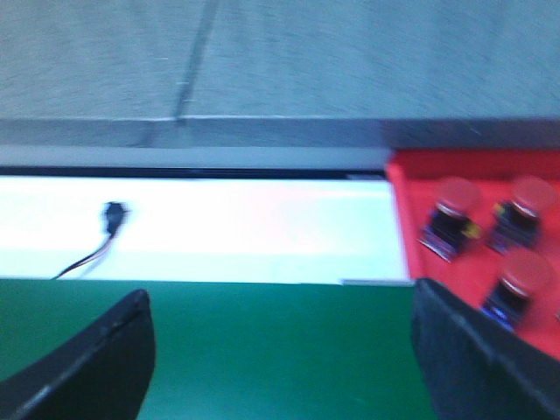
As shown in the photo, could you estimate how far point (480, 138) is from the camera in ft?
1.396

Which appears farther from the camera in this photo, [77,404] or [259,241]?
[259,241]

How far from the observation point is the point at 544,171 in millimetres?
459

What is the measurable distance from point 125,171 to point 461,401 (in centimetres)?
48.3

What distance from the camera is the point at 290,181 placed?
0.495 meters

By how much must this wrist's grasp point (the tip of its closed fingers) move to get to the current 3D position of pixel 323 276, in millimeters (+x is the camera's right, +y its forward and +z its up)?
(41, 295, -41)

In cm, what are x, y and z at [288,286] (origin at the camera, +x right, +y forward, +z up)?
(0.8, 32.5, -6.5)

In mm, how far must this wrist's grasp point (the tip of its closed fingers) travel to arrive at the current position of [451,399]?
43

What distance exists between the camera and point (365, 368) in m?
0.285

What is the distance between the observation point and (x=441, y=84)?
1.462 ft

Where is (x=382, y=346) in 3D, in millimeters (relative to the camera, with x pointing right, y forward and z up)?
(72, 294, -99)

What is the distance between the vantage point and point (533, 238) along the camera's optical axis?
392mm

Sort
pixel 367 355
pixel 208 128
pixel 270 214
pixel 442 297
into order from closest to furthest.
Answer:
pixel 442 297, pixel 367 355, pixel 208 128, pixel 270 214

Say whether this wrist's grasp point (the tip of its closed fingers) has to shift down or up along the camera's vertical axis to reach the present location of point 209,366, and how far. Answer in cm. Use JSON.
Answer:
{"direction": "down", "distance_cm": 7.9}

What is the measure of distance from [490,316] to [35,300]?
357mm

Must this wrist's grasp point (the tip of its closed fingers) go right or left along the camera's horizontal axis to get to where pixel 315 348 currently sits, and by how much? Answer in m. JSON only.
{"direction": "right", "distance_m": 0.023}

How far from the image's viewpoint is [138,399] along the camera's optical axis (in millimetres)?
104

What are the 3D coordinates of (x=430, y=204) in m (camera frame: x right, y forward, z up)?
(0.163, 0.460, -0.005)

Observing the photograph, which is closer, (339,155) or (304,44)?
(339,155)

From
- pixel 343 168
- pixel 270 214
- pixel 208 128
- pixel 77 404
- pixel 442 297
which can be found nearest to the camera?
pixel 77 404

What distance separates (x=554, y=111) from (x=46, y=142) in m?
0.510

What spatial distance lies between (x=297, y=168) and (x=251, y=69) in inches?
4.80

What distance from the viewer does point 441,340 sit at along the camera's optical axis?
0.097 m

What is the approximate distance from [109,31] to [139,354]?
542 mm

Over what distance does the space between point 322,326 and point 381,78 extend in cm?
27.9

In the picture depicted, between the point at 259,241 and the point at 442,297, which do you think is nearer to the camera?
the point at 442,297

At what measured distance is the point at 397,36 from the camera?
515 millimetres
